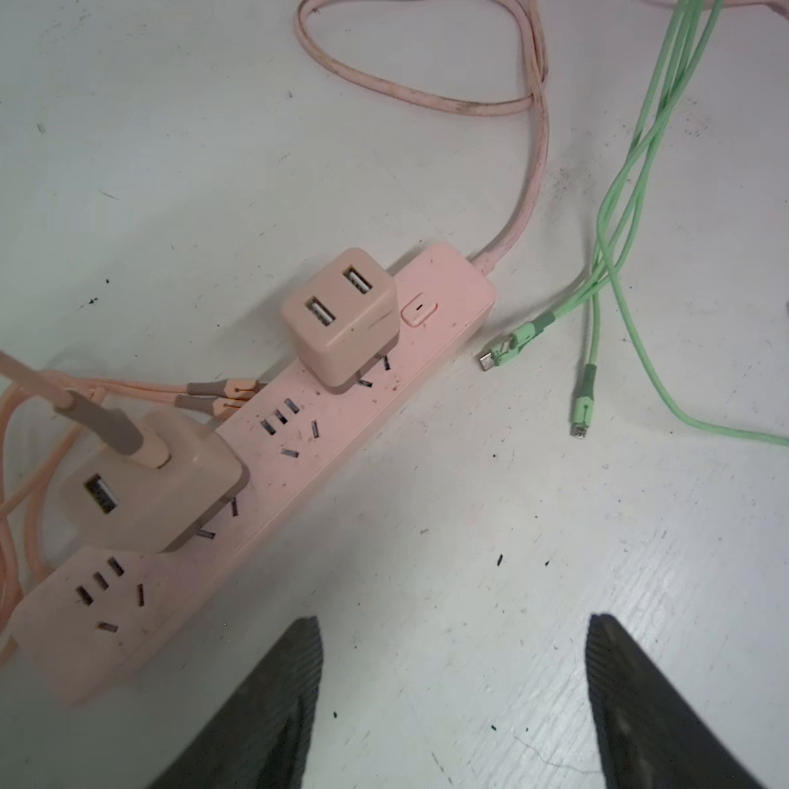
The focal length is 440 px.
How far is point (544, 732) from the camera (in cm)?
18.9
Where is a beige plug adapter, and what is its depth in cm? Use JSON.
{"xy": [340, 313], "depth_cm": 16.2}
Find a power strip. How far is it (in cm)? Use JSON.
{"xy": [112, 603], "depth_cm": 16.4}
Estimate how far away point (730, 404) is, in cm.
24.9
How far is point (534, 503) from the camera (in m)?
0.22
